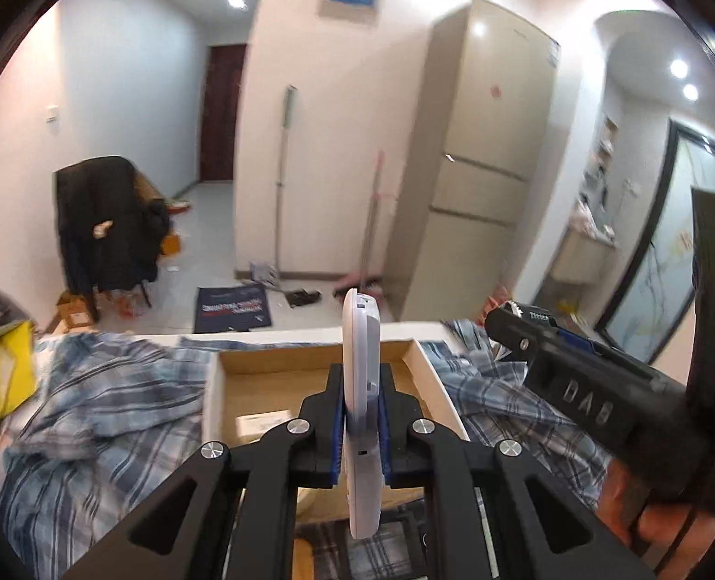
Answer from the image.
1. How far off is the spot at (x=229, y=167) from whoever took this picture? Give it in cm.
About 355.0 centimeters
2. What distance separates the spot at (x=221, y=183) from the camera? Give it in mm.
About 3615 millimeters
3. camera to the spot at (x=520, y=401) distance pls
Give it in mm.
About 288 millimeters
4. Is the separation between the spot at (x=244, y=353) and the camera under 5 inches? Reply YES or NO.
NO
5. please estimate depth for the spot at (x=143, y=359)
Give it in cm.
About 26.6 centimeters
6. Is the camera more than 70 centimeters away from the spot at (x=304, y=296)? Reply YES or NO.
YES
